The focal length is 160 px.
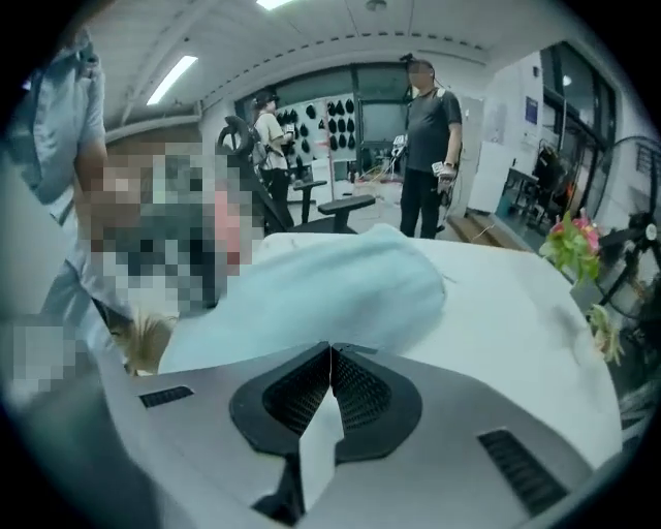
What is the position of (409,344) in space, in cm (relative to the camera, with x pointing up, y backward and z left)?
(-8.1, -14.5, -8.2)

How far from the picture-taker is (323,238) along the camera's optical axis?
313 mm

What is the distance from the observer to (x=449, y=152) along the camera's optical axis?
0.729 meters

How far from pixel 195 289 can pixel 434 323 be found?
278 mm

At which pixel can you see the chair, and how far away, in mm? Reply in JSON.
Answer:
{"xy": [347, 204], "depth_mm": 576}

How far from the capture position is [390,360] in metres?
0.075

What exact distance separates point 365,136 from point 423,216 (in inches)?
85.10

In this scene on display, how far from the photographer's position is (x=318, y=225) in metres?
1.071

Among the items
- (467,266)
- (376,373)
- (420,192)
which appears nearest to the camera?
(376,373)

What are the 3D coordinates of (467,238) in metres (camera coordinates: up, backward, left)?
(0.350, -1.510, -1.619)

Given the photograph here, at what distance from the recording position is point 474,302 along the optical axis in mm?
167

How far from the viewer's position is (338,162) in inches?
105.12

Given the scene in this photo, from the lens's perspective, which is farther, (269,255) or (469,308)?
(269,255)

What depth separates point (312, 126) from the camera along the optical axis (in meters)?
2.356

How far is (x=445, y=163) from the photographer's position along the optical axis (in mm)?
773

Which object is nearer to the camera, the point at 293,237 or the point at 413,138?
the point at 293,237

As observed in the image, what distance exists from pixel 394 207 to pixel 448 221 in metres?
0.881

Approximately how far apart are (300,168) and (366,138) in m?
1.429
